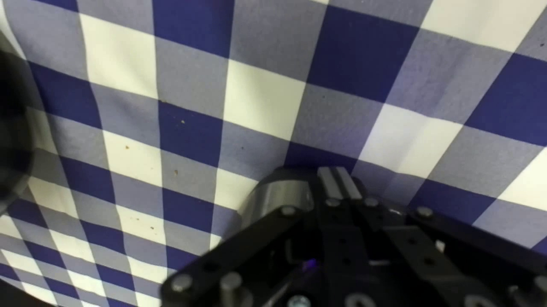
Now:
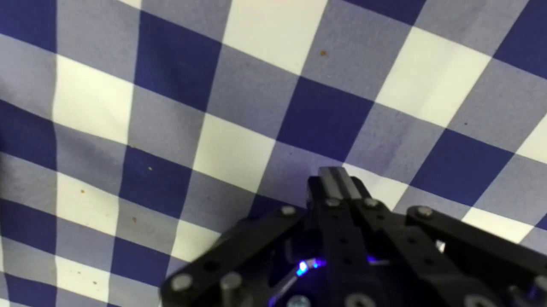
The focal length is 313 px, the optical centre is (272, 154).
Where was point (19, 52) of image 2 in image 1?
[45, 13]
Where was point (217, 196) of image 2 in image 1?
[251, 147]
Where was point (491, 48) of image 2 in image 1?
out of view
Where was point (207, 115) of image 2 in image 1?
[230, 61]
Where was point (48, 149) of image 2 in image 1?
[91, 108]
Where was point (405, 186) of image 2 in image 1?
[458, 126]
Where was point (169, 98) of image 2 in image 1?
[191, 46]
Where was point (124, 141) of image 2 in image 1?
[156, 96]
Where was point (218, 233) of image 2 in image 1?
[255, 181]
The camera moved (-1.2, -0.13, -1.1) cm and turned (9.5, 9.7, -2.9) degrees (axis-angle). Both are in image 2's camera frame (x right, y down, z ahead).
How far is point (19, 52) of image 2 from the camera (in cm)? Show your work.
Same point in image 1: (45, 13)
Lens distortion: small
With the camera's turn undone = (45, 13) rotated by (-9.5, -9.7, 2.9) degrees = (-21, 43)
Disparity in x = -21 − 19 = -40 px
Pixels from centre = -21 − 272 = -293 px
Depth = (focal length × move right − pixels from centre × move ahead) / disparity = (313 × (-1.2) − (-293) × (-1.1)) / (-40) = (-375.6 − 322.3) / (-40) = -697.9 / (-40) = 17.4 cm
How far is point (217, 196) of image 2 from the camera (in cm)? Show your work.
Same point in image 1: (251, 147)
Lens distortion: small
With the camera's turn undone = (251, 147) rotated by (-9.5, -9.7, 2.9) degrees = (195, 197)
Disparity in x = 195 − 217 = -22 px
Pixels from centre = 195 − 272 = -77 px
Depth = (focal length × move right − pixels from centre × move ahead) / disparity = (313 × (-1.2) − (-77) × (-1.1)) / (-22) = (-375.6 − 84.7) / (-22) = -460.3 / (-22) = 20.9 cm
